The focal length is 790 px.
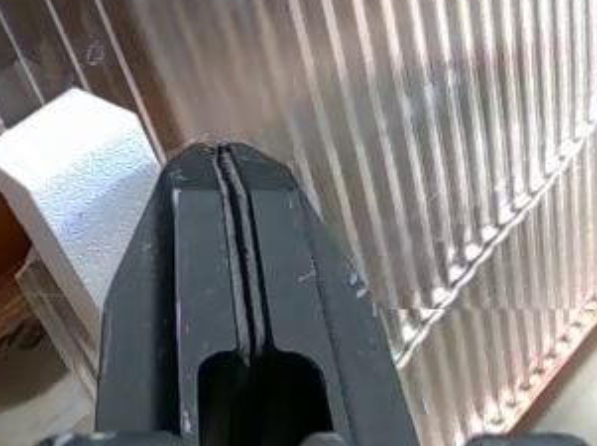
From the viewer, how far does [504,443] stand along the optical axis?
6.9 centimetres

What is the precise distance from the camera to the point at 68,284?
10.4cm

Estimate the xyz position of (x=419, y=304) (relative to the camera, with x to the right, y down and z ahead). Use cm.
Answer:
(3.1, 2.1, 21.6)

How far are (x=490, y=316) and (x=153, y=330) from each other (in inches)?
7.29

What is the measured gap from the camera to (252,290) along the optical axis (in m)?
0.08

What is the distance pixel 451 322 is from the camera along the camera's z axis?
230 mm

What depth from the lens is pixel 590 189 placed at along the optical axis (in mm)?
266

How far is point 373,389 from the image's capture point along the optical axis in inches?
2.85

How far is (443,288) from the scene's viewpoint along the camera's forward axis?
22.3 cm

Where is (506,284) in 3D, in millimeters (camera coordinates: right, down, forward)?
(60, 17, 246)

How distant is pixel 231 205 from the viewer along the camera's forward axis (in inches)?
3.61

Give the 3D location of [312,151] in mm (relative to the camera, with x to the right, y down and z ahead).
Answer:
(2, -15, 161)

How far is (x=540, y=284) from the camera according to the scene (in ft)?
0.86
